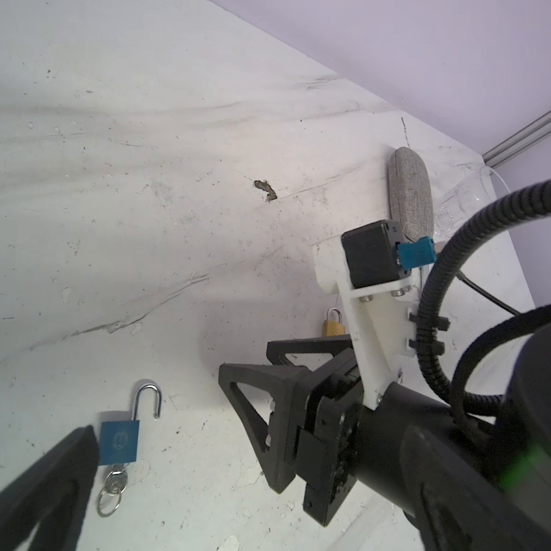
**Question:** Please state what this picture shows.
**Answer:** The picture shows a black robotic gripper with a small camera-like module attached, positioned over a white, marble-patterned surface on which padlocks and a few other items rest.

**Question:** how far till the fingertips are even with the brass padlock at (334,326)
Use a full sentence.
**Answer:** Along the tool axis, the brass padlock at (334,326) sits beyond the tool tip by 20.6 cm.

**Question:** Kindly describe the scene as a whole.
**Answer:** A black robotic arm with a two-fingered gripper extends from the right over a white surface with grey veining. An open blue padlock with keys lies at the lower left, a brass-coloured padlock is partly hidden behind the gripper, and a small dark fragment lies near the upper middle. A grey elongated object and a clear container stand near a pale lilac wall at the upper right.

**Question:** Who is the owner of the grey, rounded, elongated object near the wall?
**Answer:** The photograph does not indicate who owns it.

